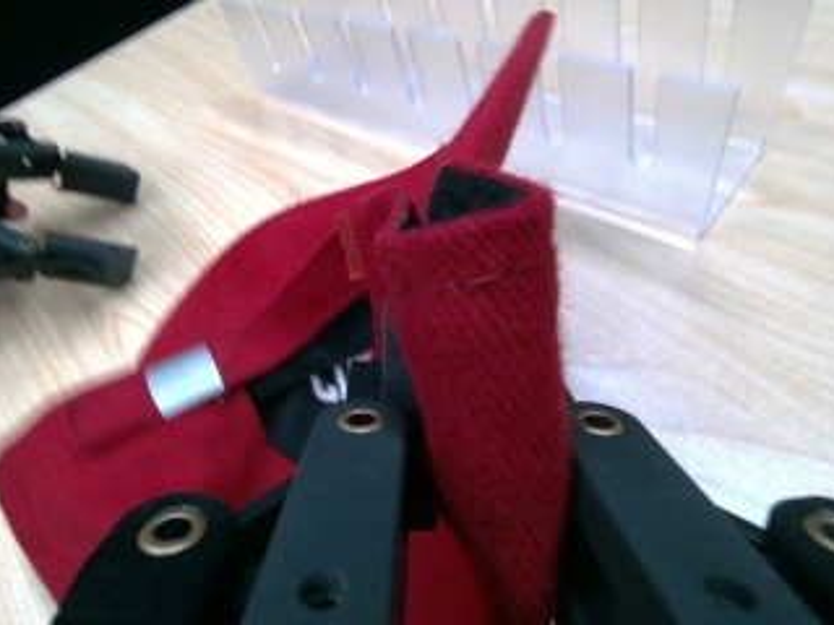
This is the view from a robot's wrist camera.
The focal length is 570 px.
width across the silver buckle (centimeters): 2.7
